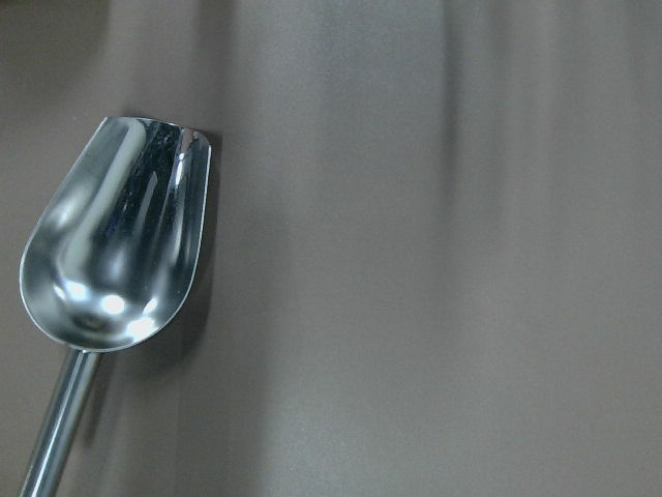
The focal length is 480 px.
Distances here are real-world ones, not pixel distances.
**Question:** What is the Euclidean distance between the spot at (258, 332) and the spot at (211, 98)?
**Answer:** 6.1 inches

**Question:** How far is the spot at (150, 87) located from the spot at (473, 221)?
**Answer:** 8.9 inches

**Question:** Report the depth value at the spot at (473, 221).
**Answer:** 12.2 inches

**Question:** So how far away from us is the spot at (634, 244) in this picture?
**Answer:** 12.2 inches

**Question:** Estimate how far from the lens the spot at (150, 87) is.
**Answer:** 12.2 inches

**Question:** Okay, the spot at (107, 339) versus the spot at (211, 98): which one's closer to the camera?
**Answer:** The spot at (107, 339)

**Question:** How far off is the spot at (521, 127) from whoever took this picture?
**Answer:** 12.2 inches

